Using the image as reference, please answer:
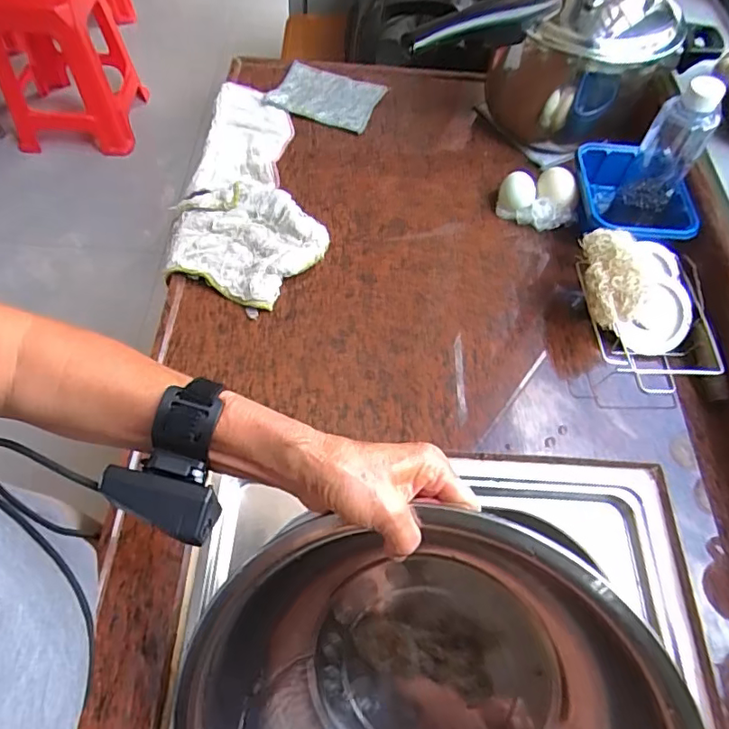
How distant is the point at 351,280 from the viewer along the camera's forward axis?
60.7 cm

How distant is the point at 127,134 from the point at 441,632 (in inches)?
75.00

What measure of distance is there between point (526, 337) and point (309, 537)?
350 millimetres

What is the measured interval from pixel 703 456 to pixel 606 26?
0.626 metres

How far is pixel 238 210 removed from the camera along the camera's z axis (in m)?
0.630

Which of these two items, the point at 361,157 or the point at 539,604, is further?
the point at 361,157

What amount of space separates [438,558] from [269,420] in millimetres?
191

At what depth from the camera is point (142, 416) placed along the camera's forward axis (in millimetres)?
326

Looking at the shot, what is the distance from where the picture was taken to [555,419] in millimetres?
542

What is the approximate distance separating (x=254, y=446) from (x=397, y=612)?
8.32 inches

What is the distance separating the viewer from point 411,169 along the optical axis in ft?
2.301

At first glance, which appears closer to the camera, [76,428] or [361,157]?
[76,428]

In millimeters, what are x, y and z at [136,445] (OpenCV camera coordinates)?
(-145, 51, 340)

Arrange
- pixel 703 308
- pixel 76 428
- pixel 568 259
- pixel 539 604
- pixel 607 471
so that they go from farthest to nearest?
pixel 568 259
pixel 703 308
pixel 607 471
pixel 539 604
pixel 76 428

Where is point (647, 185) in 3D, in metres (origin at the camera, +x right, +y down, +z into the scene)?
(0.322, -0.205, 0.623)

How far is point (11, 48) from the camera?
2003mm

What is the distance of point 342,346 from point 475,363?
141 mm

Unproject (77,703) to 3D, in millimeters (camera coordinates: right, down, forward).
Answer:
(-186, 219, 350)

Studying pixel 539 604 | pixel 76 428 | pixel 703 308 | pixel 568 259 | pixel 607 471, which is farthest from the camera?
pixel 568 259

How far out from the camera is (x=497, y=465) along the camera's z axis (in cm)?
52.2

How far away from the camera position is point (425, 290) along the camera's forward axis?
0.608 meters

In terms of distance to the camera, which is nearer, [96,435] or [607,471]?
[96,435]

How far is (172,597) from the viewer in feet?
1.415
